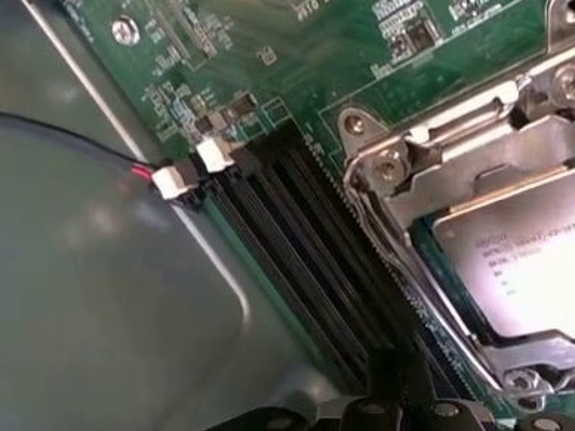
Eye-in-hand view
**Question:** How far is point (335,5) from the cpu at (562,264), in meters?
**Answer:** approx. 0.079m

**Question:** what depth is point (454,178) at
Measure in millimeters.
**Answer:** approx. 132mm

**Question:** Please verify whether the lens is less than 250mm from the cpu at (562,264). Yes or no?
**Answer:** yes

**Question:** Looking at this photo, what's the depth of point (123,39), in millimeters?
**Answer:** approx. 167mm

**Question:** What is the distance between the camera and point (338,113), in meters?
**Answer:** approx. 0.147m

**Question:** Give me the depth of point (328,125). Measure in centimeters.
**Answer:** approx. 15.1cm

